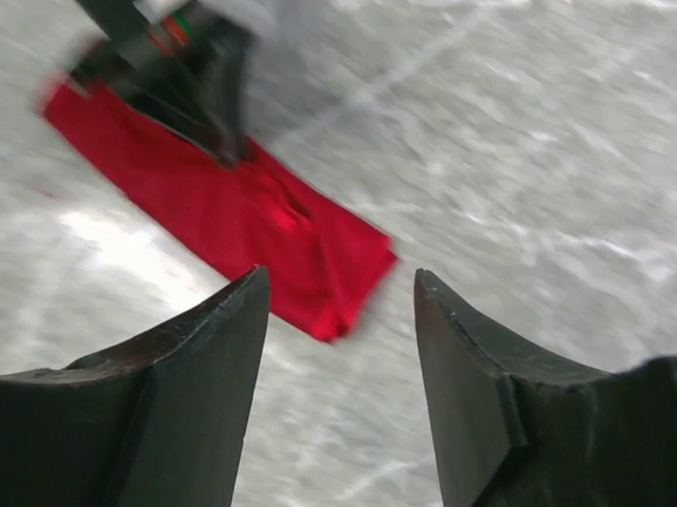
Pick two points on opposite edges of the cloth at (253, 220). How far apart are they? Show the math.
True span ≈ 24.4 cm
Edges: (59, 83), (365, 299)
Span in pixels = sqrt((365 - 59)^2 + (299 - 83)^2) = 375 px
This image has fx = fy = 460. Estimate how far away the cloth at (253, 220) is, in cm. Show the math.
Depth = focal length * true span / span in pixels = 460 * 24.4 / 375 = 29.9 cm
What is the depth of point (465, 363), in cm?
7.8
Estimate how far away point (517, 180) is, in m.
0.31
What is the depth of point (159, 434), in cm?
6.9
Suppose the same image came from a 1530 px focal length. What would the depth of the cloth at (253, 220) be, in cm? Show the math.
Depth = focal length * true span / span in pixels = 1530 * 24.4 / 375 = 99.6 cm
